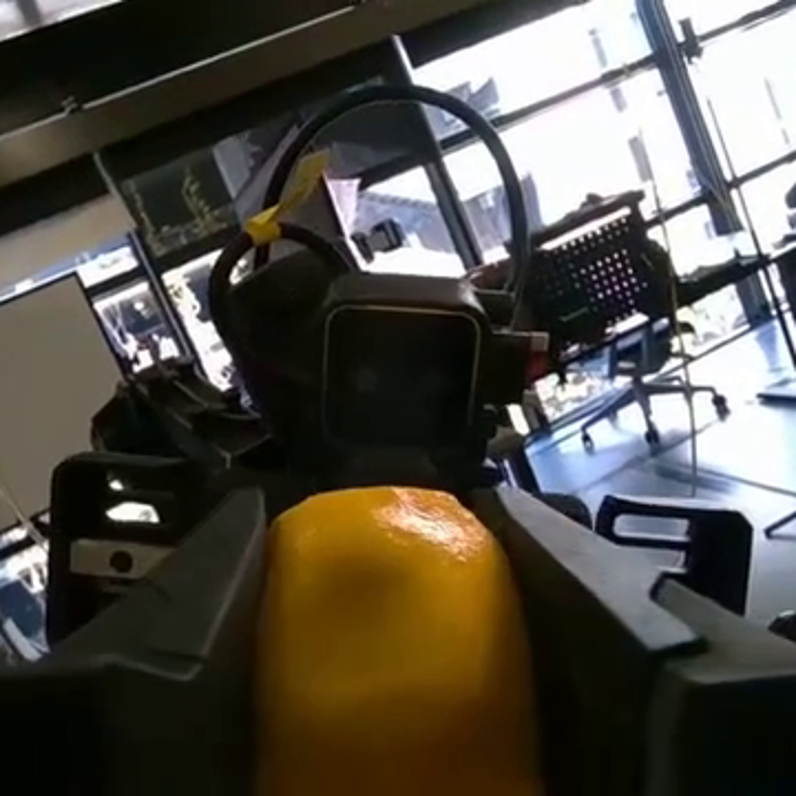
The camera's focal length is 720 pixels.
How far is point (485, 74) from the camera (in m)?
3.946
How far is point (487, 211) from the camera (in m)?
3.948
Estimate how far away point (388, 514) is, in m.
0.090
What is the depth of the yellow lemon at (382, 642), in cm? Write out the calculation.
Physical size ≈ 3.1 cm
Edges: (259, 642), (527, 642)
Apparent size = 527 - 259 = 268 px
Depth = focal length * physical size / apparent size = 720 * 3.1 / 268 = 8.3 cm
